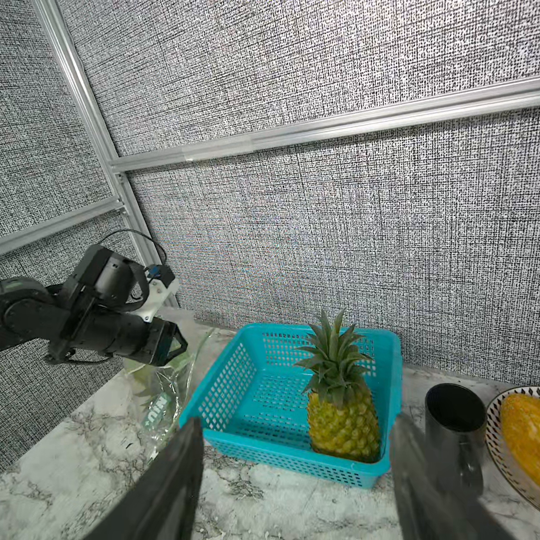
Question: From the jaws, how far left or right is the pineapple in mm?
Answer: 61 right

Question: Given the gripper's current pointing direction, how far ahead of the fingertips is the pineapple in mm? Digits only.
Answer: 226

